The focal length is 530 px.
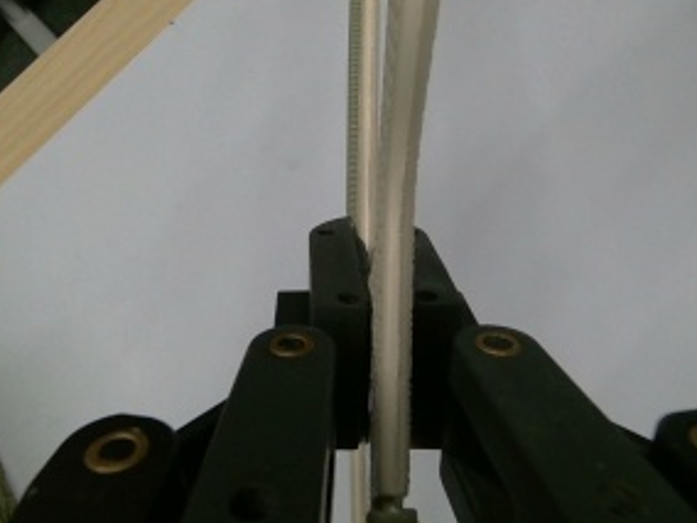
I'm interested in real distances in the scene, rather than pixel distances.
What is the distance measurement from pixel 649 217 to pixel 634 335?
5.0 centimetres

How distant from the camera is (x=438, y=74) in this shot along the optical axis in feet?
0.880

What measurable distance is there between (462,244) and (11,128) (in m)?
0.322

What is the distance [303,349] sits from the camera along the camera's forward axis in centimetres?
7.7

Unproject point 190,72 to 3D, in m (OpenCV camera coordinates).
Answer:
(-0.094, -0.112, 0.312)

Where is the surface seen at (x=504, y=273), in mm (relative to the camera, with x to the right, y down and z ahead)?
(64, 5, 224)

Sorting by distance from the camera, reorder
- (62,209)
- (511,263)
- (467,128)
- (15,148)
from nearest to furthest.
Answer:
(511,263) < (467,128) < (62,209) < (15,148)

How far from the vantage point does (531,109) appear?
0.816ft

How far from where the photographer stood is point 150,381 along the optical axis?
0.243m

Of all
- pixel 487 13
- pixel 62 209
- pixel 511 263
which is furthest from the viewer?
pixel 62 209

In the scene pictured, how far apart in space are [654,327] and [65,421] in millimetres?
258

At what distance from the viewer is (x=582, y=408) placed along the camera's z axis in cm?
6.4

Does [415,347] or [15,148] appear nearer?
[415,347]

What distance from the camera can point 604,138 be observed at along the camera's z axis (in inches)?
9.25

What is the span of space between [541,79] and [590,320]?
0.382ft

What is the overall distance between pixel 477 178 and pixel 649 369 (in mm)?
103

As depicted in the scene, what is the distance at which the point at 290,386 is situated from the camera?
68 mm

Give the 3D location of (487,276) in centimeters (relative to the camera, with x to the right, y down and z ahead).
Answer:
(5.8, 0.6, 22.5)

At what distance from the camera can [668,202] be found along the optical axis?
21.9cm

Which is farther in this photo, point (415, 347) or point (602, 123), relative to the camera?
point (602, 123)

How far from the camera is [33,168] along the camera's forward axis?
12.35 inches

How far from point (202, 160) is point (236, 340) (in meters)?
0.104

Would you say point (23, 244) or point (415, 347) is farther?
point (23, 244)
